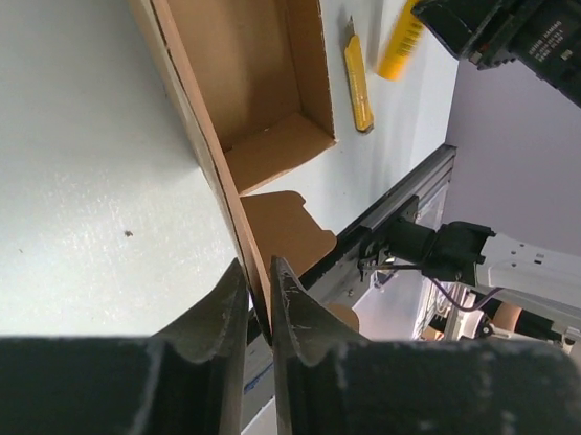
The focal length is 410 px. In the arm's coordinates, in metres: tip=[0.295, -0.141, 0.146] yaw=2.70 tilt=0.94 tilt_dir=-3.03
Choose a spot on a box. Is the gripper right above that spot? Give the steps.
Box: pixel (230, 24)
Going straight down, the gripper lands at: (75, 179)
Error right in the image ≈ 0.117 m
Error up in the image ≈ 0.078 m
Image right, in the arm's axes = (cos(yaw), sin(yaw)) = (cos(2.70), sin(2.70)) = (-0.904, 0.427)
Image up, in the arm's axes = (-sin(yaw), cos(yaw)) = (-0.427, -0.904)
Move = error right * image right + error up * image up = 0.117 * (-0.904, 0.427) + 0.078 * (-0.427, -0.904) = (-0.139, -0.021) m
Goal = tip + move = (0.295, -0.141) + (-0.139, -0.021) = (0.156, -0.162) m
Distance to move = sqrt((-0.139)^2 + (-0.021)^2) = 0.141 m
Lined up (within 0.02 m)? 0.141 >= 0.02, so no
